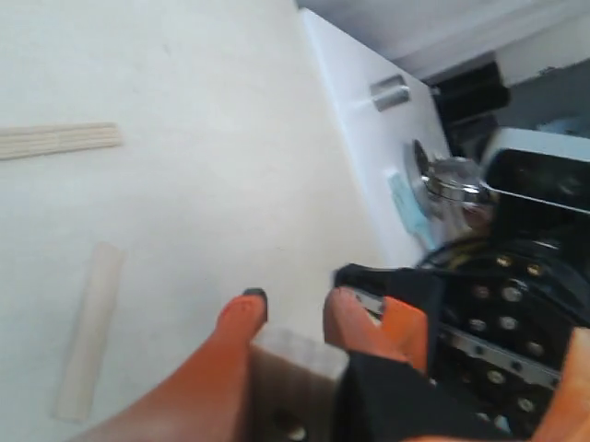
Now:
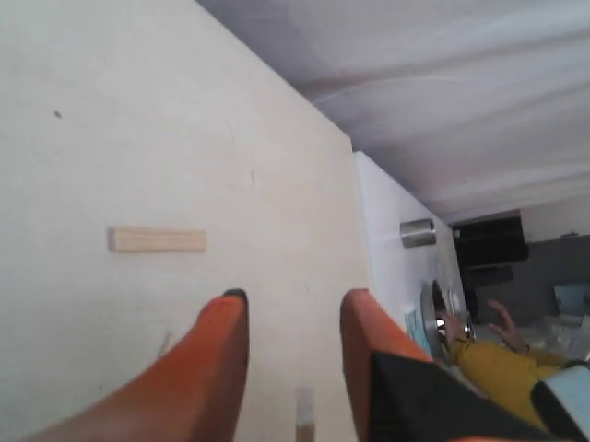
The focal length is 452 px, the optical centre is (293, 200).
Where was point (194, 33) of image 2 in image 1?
out of view
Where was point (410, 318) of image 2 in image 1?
[394, 181]
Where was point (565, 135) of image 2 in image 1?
out of view
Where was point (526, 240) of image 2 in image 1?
[505, 84]
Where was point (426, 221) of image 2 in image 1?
[396, 78]
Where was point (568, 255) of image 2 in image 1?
[548, 90]
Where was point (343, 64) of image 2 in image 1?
out of view
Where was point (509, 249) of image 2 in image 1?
[489, 96]
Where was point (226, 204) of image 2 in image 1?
[138, 87]
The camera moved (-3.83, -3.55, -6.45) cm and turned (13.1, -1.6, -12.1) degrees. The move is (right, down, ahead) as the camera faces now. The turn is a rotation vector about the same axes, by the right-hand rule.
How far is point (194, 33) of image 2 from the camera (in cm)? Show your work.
Match in image 1: out of view, so can't triangulate
Estimated depth ≈ 50.1 cm
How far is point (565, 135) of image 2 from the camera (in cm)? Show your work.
Match in image 1: out of view, so can't triangulate
Estimated depth ≈ 131.8 cm
